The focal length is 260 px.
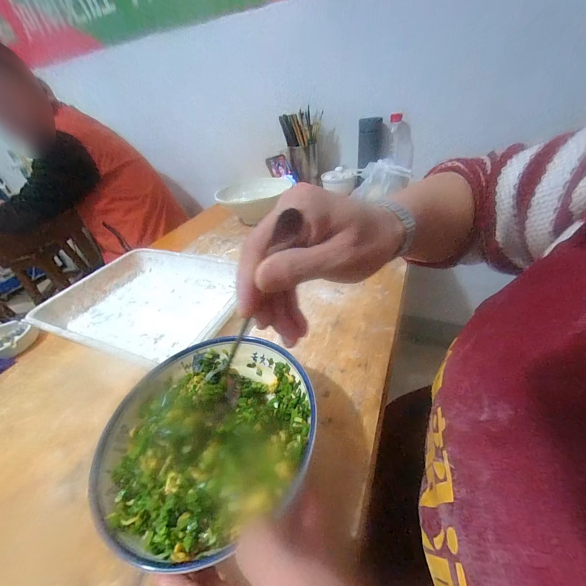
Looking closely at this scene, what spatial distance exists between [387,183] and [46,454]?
0.885m

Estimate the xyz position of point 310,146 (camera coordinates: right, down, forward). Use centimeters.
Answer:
(6.1, -50.5, 90.8)

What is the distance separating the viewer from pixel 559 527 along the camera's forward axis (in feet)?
0.388

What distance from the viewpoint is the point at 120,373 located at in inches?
14.51

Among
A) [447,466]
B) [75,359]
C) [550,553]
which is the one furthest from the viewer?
[75,359]

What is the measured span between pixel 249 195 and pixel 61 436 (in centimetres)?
75.1

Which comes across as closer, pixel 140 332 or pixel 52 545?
pixel 52 545

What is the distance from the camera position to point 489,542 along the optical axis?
0.134 meters

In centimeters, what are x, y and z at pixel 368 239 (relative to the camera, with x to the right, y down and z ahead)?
(4.7, -3.3, 16.3)

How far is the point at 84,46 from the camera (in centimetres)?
109.3

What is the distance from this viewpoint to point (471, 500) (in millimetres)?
150

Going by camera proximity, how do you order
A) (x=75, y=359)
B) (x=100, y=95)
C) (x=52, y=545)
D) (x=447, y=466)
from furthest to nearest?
(x=100, y=95) > (x=75, y=359) > (x=52, y=545) > (x=447, y=466)

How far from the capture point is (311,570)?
0.461 ft

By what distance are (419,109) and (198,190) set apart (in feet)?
3.800

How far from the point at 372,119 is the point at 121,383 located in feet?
3.172

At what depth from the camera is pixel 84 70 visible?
961mm

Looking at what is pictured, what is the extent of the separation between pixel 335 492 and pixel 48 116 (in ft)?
3.776

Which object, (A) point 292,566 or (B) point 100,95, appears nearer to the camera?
(A) point 292,566

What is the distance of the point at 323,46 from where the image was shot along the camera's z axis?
1.691ft

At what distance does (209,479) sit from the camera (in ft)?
0.631

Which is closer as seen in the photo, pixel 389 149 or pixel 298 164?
pixel 389 149

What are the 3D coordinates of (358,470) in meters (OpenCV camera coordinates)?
(0.062, 0.169, 0.250)

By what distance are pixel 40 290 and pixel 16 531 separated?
7.545ft
